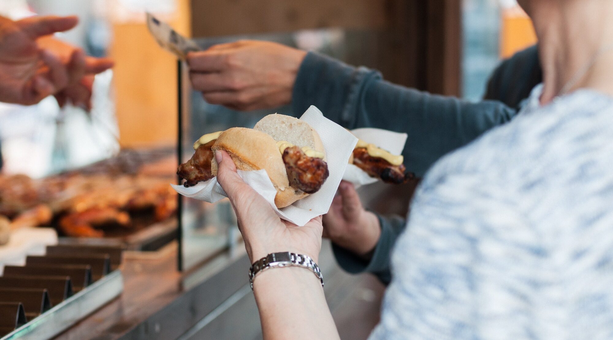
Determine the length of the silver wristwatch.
5.7 centimetres.
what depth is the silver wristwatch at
It's 67.9 centimetres away.
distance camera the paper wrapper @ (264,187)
Close to 72.9 centimetres.
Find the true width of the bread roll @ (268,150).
8.6 centimetres, roughly.
